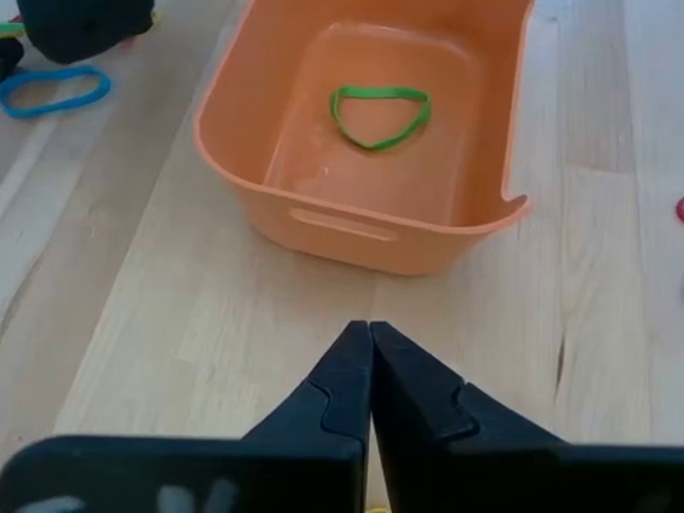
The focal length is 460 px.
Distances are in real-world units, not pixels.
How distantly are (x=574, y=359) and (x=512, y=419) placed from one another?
0.200 m

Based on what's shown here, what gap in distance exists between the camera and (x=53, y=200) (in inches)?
10.31

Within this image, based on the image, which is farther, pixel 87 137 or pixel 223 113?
pixel 87 137

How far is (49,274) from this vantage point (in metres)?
0.243

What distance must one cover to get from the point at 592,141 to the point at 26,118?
36.1cm

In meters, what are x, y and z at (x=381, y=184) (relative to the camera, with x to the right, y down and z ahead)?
(0.022, -0.042, 0.272)

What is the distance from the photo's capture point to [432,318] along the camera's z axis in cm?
24.3

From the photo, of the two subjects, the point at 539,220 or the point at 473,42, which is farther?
the point at 473,42

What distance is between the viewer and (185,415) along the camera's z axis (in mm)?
217

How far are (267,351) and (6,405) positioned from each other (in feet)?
0.429

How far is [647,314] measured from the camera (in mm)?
250

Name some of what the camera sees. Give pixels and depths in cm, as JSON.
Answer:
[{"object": "orange bin", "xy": [334, 227], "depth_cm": 20.4}]

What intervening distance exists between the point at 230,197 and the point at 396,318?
0.388 feet

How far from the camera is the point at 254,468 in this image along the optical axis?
1.35 inches

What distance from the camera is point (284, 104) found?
0.286m

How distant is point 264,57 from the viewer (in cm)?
24.7

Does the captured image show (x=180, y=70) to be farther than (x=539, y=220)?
Yes

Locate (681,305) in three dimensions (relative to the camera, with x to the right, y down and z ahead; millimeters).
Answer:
(178, 26, 253)
